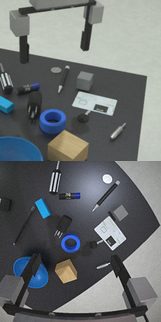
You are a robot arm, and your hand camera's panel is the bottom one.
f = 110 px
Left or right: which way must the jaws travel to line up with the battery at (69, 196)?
Left
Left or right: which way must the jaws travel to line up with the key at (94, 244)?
Right
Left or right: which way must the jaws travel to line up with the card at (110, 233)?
Right
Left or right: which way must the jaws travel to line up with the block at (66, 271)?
Left
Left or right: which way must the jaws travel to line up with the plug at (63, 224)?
Left
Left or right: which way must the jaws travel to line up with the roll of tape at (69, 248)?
Left
